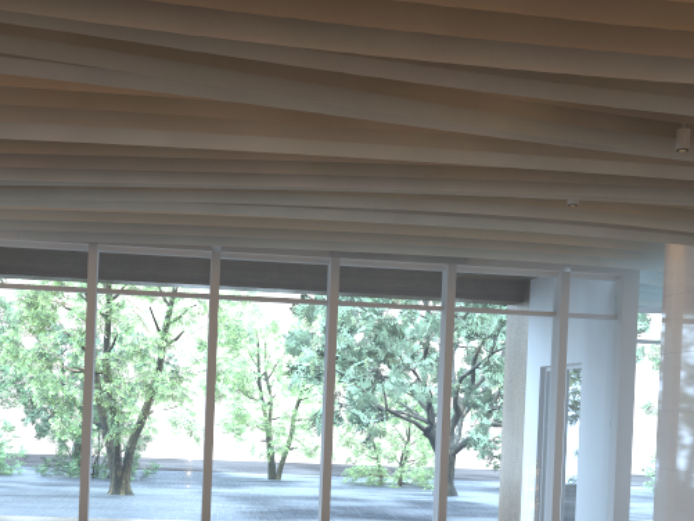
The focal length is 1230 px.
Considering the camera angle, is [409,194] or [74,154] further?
[409,194]

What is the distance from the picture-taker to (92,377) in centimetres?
1374

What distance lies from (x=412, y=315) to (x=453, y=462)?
1813 millimetres

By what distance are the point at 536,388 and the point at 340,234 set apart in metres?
3.19

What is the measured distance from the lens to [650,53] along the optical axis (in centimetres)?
640

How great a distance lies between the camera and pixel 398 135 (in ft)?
28.5

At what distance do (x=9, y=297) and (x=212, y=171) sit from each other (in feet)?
16.5

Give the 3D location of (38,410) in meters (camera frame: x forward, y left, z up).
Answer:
(13.84, 3.51, -1.70)

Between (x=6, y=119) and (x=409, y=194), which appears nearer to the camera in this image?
(x=6, y=119)

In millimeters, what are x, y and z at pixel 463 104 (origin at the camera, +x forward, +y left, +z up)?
(7596, -699, 924)

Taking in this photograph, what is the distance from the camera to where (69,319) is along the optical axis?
1401 cm

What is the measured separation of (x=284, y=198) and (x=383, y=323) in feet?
13.3

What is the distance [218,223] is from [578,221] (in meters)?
3.88

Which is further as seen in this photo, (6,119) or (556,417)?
(556,417)

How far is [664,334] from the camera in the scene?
1343cm

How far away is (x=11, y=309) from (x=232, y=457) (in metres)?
3.01

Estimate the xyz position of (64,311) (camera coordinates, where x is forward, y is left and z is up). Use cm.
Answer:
(1401, 322, -58)

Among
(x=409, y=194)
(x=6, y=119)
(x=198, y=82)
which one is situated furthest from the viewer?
(x=409, y=194)

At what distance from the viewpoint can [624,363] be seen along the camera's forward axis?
14668mm

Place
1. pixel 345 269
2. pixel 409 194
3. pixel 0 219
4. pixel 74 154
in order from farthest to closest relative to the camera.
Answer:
pixel 345 269
pixel 0 219
pixel 409 194
pixel 74 154

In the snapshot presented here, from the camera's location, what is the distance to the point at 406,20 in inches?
243

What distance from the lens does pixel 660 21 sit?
6.25 metres

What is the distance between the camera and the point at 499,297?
581 inches
